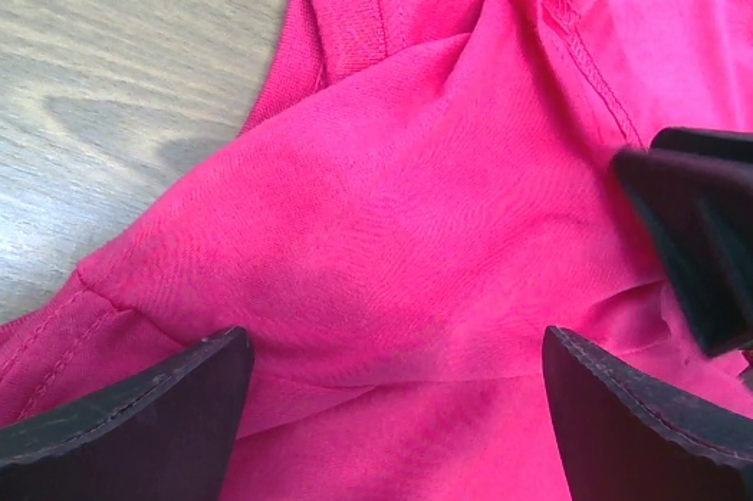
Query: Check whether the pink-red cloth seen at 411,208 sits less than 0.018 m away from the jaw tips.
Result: Nope
